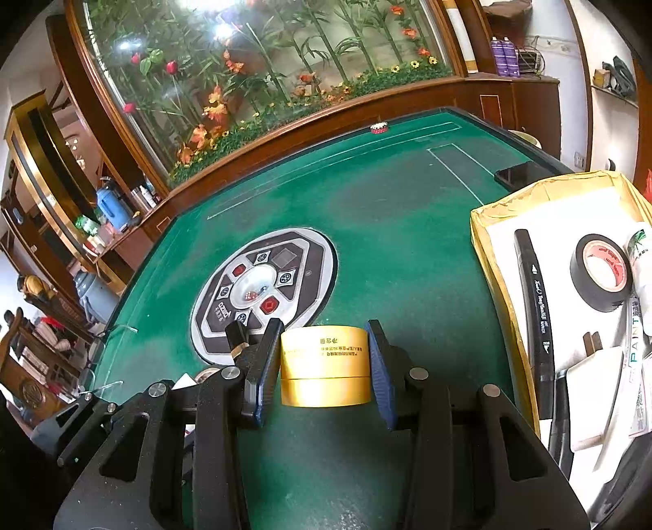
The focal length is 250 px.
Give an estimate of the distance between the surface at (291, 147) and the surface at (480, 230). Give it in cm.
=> 112.9 centimetres.
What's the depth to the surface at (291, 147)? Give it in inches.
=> 43.3 inches.
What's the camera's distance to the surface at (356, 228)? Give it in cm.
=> 26.5 centimetres.
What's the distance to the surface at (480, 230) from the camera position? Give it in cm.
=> 14.4 centimetres.
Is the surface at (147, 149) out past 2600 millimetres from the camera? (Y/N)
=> N.
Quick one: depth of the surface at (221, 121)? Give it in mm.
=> 1053 millimetres.
